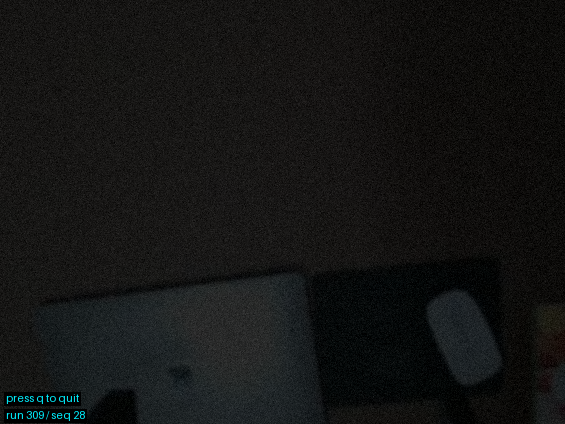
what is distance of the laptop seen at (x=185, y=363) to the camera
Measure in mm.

603

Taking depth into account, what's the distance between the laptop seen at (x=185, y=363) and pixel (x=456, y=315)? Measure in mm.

304

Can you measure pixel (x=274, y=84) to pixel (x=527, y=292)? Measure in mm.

359

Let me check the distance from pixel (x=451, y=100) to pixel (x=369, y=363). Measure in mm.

303

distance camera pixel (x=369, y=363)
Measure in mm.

597

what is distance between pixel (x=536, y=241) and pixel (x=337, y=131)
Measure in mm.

250

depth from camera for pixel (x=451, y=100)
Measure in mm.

554

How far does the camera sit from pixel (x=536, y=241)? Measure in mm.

570

